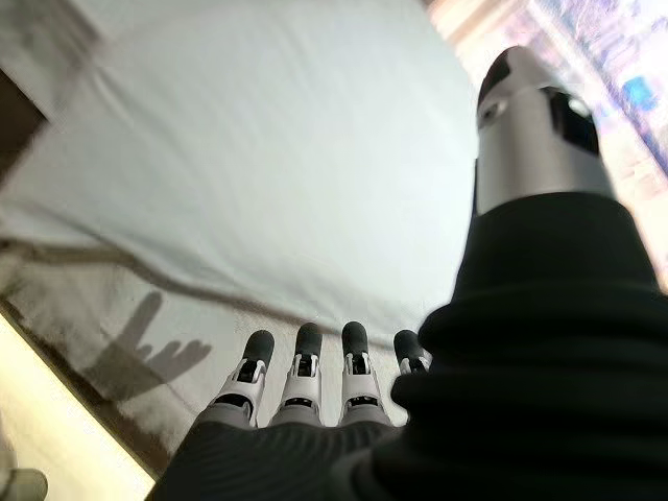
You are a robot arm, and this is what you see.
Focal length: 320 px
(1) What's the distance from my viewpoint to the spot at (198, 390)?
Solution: 13.2 in
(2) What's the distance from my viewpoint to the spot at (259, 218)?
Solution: 12.5 in
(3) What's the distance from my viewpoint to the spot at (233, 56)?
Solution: 14.6 in
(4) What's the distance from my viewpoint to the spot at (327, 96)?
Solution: 17.6 in
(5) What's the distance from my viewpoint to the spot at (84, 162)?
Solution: 11.3 in
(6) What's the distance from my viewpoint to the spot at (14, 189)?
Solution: 11.1 in
